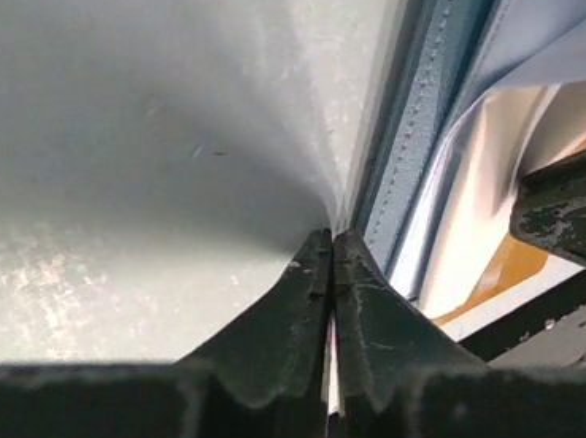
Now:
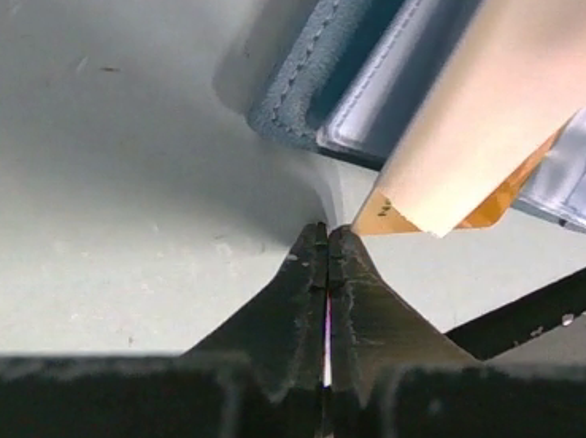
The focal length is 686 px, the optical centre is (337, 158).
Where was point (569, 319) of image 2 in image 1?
[550, 324]
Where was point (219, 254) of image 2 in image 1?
hidden
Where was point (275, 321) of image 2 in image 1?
on the gripper
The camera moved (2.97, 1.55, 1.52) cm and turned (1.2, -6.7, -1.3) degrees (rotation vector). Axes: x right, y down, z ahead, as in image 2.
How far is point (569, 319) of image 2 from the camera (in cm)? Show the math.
Match in image 1: (550, 324)
Lens distortion: small
Without the rotation = (550, 324) rotated by (-1.2, 6.7, 1.3) degrees = (639, 353)
Disparity in x = 639 - 569 = 70 px
Pixels from centre = 639 - 337 = 302 px
Depth = (focal length × move right - pixels from centre × move ahead) / disparity = (686 × 2.97 - 302 × 1.52) / 70 = (2037.42 - 459.04) / 70 = 1578.38 / 70 = 22.5 cm
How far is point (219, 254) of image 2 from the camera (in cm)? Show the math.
Match in image 1: hidden, so can't triangulate
Depth ≈ 14.3 cm
